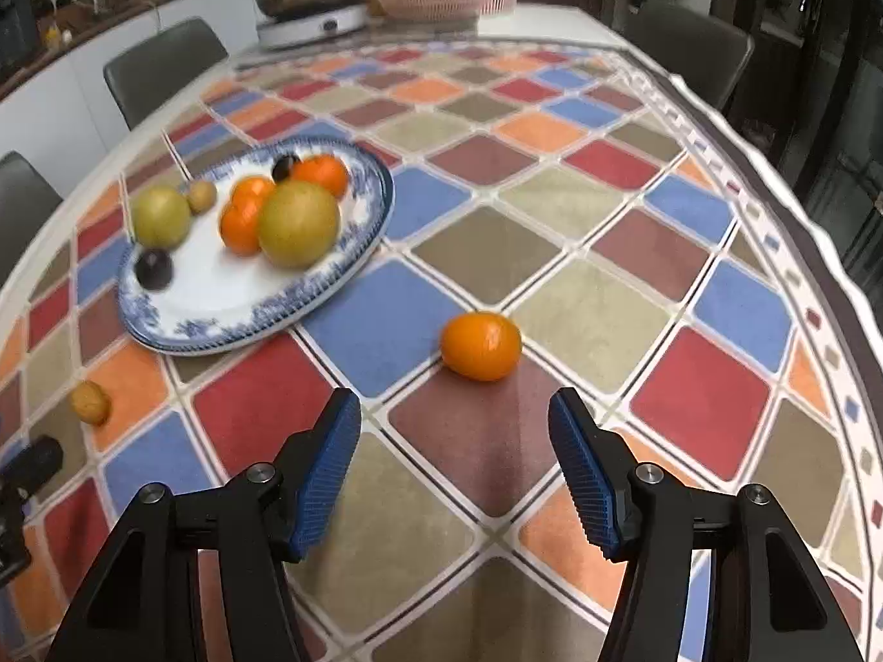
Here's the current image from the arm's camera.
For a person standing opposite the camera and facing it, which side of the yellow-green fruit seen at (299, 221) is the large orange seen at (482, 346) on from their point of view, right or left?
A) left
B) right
A) left
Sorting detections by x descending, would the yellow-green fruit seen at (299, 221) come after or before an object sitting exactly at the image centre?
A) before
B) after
B) after
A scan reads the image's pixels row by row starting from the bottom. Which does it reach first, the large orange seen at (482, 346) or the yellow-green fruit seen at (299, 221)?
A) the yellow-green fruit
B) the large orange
B) the large orange
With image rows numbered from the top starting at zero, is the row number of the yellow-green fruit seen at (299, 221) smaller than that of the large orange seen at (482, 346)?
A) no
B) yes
B) yes
